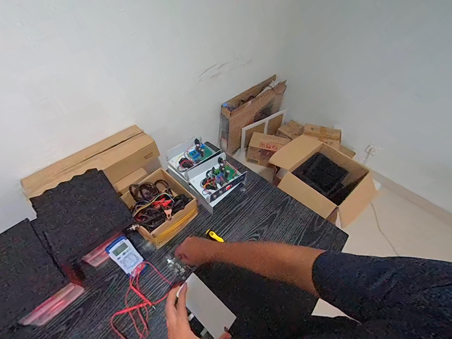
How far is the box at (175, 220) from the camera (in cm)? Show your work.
Edges: (139, 182), (182, 229)
Actual size ≈ 24.3 cm
Size in the image = √((182 − 139)² + (229 − 182)²) = 64 px
Focal length ≈ 200 px
Depth = focal length × actual size / size in the image = 200 × 24.3 / 64 = 75.9 cm
